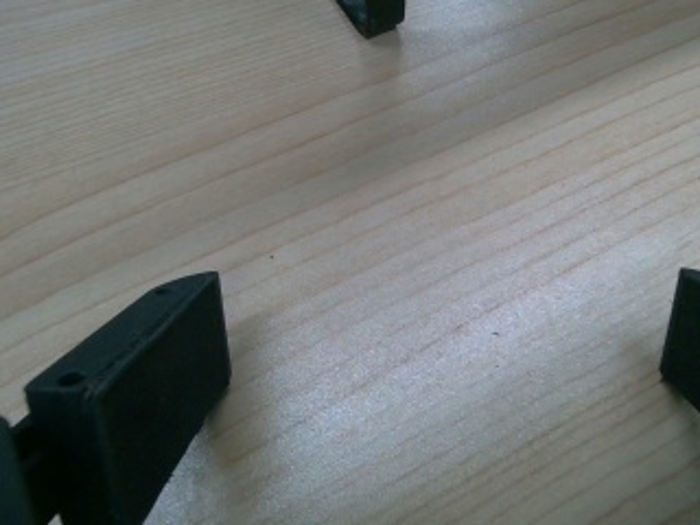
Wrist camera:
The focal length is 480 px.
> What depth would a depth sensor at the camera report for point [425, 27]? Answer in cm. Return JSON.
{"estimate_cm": 19.3}
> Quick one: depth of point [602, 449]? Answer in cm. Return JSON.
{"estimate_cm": 11.6}
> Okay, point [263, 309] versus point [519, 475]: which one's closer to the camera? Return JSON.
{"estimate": "point [519, 475]"}
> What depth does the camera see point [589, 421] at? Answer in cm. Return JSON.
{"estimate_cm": 11.9}
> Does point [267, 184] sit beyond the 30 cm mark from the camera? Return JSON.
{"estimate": false}
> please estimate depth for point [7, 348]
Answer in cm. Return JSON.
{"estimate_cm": 14.6}
